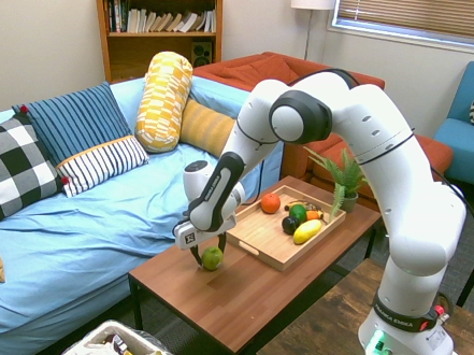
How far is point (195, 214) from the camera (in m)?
1.094
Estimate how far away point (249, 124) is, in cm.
93.2
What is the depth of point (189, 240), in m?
1.272
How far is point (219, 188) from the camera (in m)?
1.024
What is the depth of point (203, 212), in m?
1.076
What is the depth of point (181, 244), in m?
1.264
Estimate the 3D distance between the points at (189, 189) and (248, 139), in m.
0.280
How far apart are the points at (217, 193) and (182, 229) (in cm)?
25.0
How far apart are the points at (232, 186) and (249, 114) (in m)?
0.173
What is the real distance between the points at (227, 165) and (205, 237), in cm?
36.3
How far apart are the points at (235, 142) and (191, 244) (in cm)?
41.4
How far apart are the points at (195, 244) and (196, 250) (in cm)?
2.8
